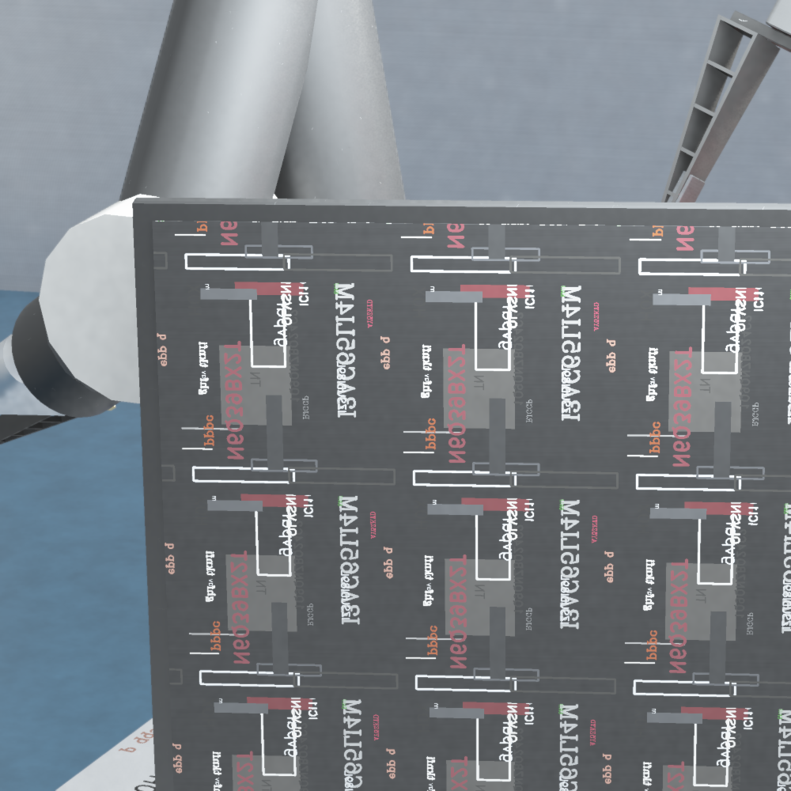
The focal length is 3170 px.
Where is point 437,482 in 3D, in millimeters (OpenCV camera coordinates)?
(20, 40, 1469)

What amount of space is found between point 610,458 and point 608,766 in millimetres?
156

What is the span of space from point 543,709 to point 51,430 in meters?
3.257

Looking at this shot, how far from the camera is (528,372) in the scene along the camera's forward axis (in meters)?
1.448

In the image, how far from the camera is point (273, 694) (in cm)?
151.0

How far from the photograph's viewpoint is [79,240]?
1520 millimetres

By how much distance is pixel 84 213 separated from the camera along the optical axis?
5324mm

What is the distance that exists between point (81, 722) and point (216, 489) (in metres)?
2.274

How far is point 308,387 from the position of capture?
1459 mm

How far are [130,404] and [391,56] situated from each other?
749 mm

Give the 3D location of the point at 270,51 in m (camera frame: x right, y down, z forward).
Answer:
(-0.061, -0.168, 1.552)

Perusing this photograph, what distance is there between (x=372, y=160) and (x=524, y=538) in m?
0.237

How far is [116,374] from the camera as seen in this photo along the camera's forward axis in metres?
1.535

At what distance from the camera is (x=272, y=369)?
1458 millimetres

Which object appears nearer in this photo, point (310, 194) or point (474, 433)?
point (474, 433)

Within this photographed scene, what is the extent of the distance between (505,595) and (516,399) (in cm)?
9.7

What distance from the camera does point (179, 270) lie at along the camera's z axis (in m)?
1.446

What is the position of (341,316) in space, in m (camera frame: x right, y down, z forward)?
(-0.025, -0.036, 1.447)

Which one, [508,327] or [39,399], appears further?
[39,399]

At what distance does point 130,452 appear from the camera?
460.9 cm
